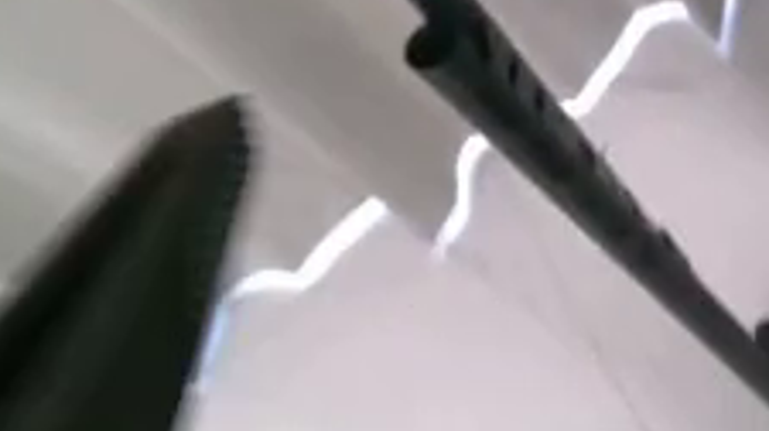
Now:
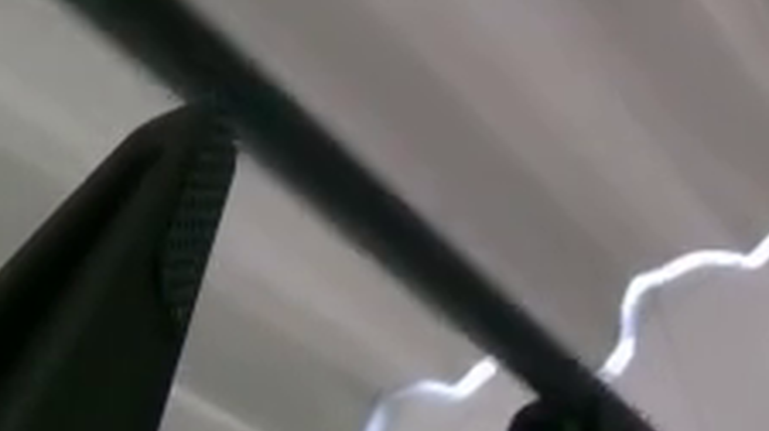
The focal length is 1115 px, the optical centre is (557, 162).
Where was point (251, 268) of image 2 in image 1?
[81, 140]
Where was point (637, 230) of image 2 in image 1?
hidden
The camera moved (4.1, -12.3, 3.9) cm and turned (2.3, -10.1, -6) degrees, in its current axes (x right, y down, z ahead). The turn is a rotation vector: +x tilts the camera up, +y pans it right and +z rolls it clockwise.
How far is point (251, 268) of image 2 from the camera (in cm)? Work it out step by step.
Same point in image 1: (81, 140)
Lens distortion: small
Without the rotation = (81, 140) rotated by (-2.3, 10.1, 6) degrees = (301, 148)
Shift in y = 148 - 268 = -120 px
Pixels from centre = 148 - 162 = -14 px
Depth = (focal length * move down - pixels from centre * move ahead) / shift = (1115 * (-12.3) - (-14) * 3.9) / (-120) = (-13714.5 - (-54.6)) / (-120) = -13659.9 / (-120) = 113.8 cm
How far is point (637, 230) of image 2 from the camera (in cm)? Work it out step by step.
Same point in image 1: hidden, so can't triangulate
Estimated depth: about 127.2 cm
